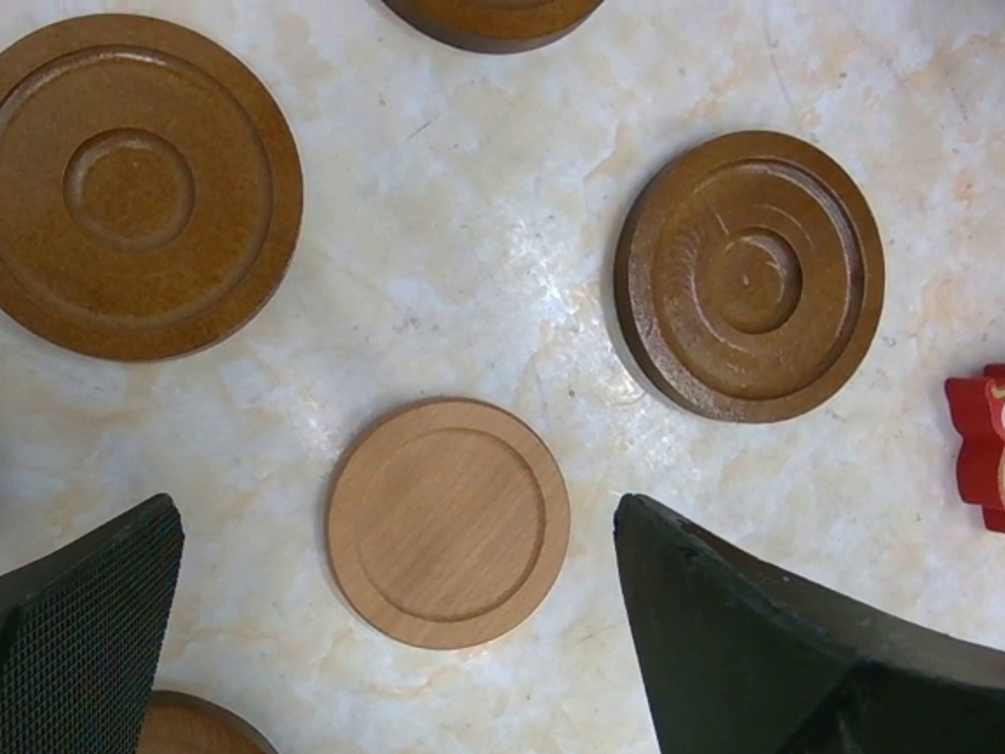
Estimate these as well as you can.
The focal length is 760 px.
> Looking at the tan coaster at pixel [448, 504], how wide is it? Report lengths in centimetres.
8.7 centimetres
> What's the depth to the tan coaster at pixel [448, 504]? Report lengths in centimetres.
26.7 centimetres
